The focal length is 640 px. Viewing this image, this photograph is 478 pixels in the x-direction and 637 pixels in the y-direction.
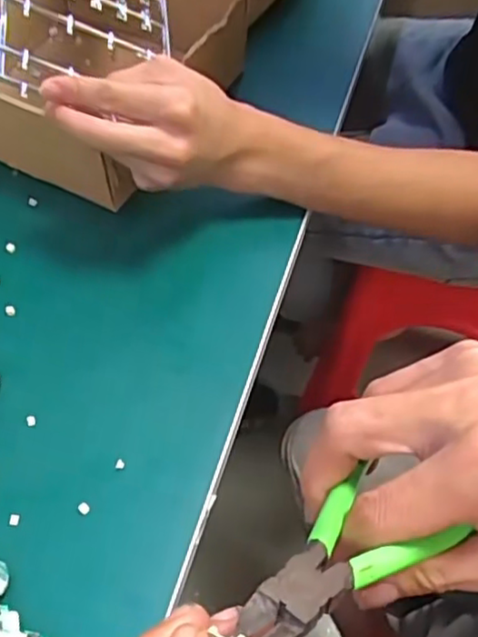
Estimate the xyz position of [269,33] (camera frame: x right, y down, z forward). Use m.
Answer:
(0.025, -0.270, 0.694)

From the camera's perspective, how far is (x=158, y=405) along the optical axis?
0.421 meters

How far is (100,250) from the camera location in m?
0.498

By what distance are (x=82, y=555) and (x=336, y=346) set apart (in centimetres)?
77.5

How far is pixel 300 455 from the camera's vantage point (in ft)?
2.123

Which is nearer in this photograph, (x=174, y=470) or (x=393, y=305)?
(x=174, y=470)

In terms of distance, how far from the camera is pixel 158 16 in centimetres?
53.5

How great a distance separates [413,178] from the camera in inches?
19.98

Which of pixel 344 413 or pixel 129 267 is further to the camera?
pixel 129 267

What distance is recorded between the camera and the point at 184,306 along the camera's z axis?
0.473 m

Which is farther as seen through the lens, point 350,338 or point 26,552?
point 350,338

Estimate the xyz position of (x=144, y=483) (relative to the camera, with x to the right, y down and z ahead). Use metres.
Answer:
(-0.059, 0.103, 0.383)

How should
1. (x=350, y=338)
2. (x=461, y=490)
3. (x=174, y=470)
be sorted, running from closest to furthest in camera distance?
(x=461, y=490), (x=174, y=470), (x=350, y=338)

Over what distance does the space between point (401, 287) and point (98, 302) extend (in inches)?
21.21

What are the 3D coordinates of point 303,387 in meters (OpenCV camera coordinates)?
(0.119, 0.136, 1.224)

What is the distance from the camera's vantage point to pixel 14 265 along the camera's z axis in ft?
1.575

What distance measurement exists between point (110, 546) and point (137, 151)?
0.244 metres

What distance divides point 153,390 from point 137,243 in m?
0.129

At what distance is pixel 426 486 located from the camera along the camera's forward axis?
213mm

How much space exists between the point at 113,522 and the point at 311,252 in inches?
20.66

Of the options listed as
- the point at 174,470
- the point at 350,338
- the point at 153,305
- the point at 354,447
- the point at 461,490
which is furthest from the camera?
the point at 350,338

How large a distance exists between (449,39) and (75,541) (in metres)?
0.783

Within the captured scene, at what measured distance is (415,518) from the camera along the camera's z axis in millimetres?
215
